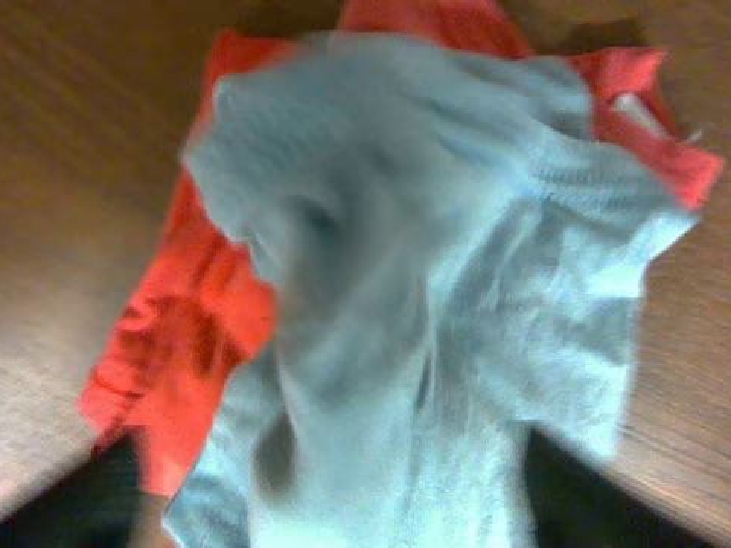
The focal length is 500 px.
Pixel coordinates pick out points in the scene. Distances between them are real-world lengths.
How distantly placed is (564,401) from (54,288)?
22.0 cm

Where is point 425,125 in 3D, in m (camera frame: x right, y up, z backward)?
(0.017, 0.043, -0.145)

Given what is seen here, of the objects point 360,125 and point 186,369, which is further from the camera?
point 186,369

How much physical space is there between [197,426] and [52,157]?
0.429 feet

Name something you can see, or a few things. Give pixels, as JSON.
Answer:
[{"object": "grey-blue shirt", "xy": [457, 261]}]

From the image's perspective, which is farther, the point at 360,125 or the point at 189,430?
the point at 189,430

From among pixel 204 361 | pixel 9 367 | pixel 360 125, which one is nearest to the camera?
pixel 360 125

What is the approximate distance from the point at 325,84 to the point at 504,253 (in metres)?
0.073

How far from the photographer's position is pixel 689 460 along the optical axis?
24.1cm

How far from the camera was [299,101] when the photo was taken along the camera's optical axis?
0.142 meters

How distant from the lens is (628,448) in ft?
0.784

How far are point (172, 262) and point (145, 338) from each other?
0.041 metres

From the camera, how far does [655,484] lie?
0.244 m

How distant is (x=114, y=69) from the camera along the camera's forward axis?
19.6cm

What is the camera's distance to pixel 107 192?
208 mm

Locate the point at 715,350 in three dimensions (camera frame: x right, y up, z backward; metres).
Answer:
(0.155, -0.034, -0.227)

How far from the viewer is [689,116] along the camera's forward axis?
0.666 feet

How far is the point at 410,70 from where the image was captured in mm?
147
